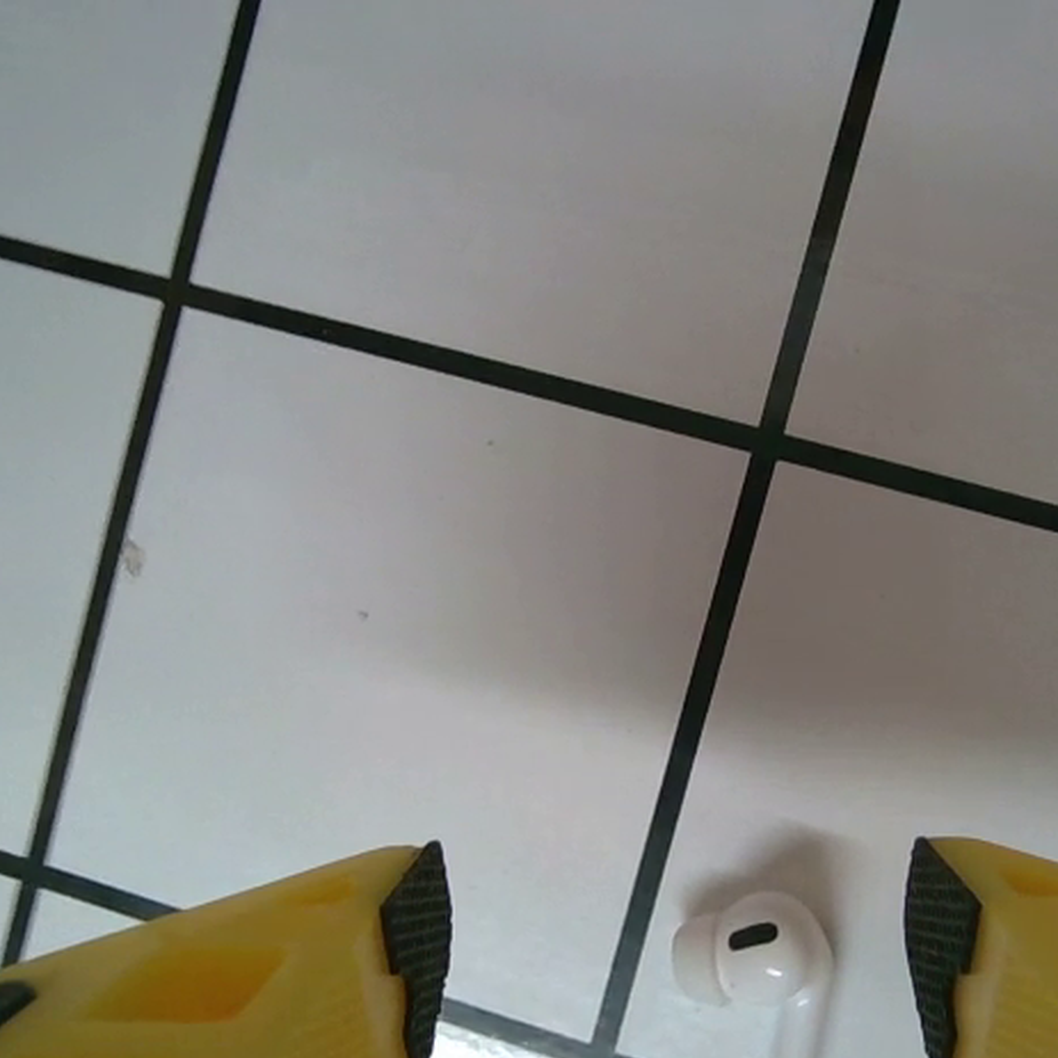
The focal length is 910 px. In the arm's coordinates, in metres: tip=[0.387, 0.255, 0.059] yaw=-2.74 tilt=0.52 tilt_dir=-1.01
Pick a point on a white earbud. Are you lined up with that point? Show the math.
White earbud: at (748, 951)
Going straight down, the gripper lands at: (701, 794)
Gap right in the picture ≈ 0.007 m
Gap up in the picture ≈ -0.022 m
Picture right, in the arm's axes = (cos(yaw), sin(yaw)) = (cos(-2.74), sin(-2.74)) = (-0.920, -0.391)
Picture up, in the arm's axes = (-sin(yaw), cos(yaw)) = (0.391, -0.920)
Move = gap right × picture right + gap up × picture up = 0.007 × (-0.920, -0.391) + (-0.022) × (0.391, -0.920) = (-0.015, 0.018) m
Target = tip + move = (0.387, 0.255) + (-0.015, 0.018) = (0.372, 0.273) m
Length of the move = √((-0.015)² + 0.018²) = 0.023 m
Lined up (within 0.02 m)? 0.023 ≥ 0.02, so no
